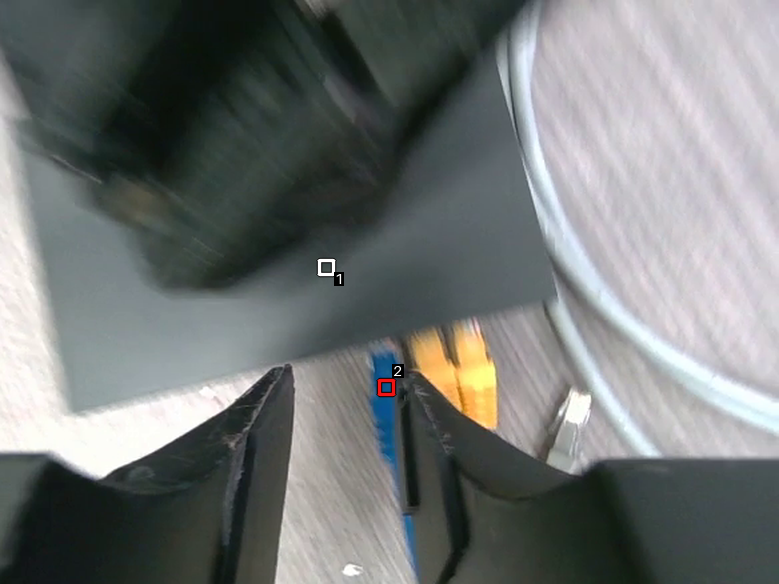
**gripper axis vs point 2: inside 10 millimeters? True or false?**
false

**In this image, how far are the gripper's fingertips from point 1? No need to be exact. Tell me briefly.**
37 millimeters from the fingertips.

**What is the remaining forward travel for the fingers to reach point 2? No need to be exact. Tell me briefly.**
It's 11 millimeters.

